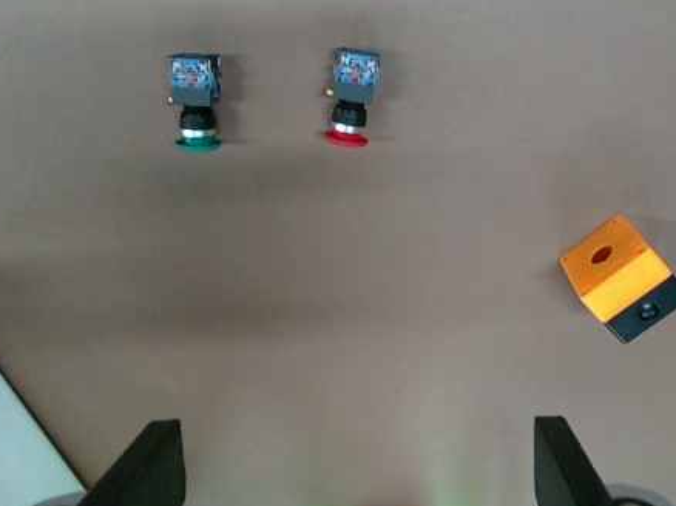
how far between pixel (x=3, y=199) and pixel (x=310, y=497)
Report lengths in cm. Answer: ~45.8 cm
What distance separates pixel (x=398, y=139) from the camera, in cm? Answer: ~51.8 cm
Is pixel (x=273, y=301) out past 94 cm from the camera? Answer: no
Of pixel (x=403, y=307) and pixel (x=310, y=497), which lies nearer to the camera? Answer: pixel (x=403, y=307)
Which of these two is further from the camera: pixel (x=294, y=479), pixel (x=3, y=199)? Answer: pixel (x=294, y=479)
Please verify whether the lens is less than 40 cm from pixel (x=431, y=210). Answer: no
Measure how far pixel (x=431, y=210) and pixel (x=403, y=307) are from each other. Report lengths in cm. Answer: ~10.8 cm
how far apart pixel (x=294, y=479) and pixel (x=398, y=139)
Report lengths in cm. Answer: ~42.0 cm
